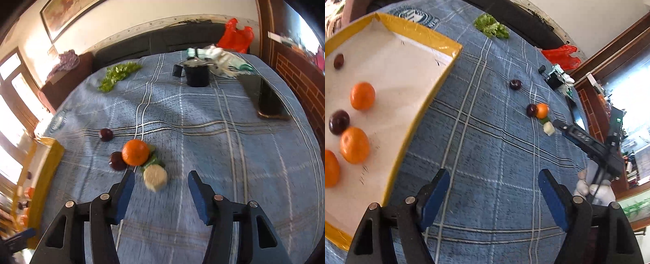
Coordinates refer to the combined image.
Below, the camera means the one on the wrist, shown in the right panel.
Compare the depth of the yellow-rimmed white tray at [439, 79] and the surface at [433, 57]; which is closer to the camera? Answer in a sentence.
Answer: In the comparison between the yellow-rimmed white tray at [439, 79] and the surface at [433, 57], the closer to the camera is the yellow-rimmed white tray at [439, 79].
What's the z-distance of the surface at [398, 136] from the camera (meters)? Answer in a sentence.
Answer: By my estimate, the surface at [398, 136] is 0.14 metres from the camera.
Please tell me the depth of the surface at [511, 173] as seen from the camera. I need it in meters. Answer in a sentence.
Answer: The distance between the camera and the surface at [511, 173] comes out to 0.21 metres.
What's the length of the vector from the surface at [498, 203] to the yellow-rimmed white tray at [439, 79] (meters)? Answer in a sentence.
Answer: Taking depth into account, the surface at [498, 203] and the yellow-rimmed white tray at [439, 79] are 0.18 metres apart.
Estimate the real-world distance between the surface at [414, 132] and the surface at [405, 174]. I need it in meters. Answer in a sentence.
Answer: The surface at [405, 174] lies at a distance from the surface at [414, 132] of about 0.05 metres.
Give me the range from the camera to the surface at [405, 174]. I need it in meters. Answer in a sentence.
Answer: Relative to the camera, the surface at [405, 174] sits at a depth of 0.13 metres.
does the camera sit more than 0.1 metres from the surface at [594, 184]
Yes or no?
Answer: Yes.
